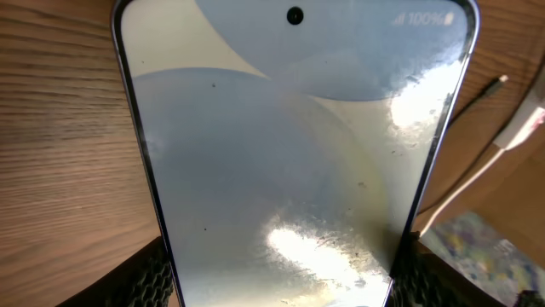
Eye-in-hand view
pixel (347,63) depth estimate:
60 mm
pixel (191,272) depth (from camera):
91 mm
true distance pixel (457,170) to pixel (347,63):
533 mm
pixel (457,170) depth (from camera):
489 mm
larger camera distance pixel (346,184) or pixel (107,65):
pixel (107,65)
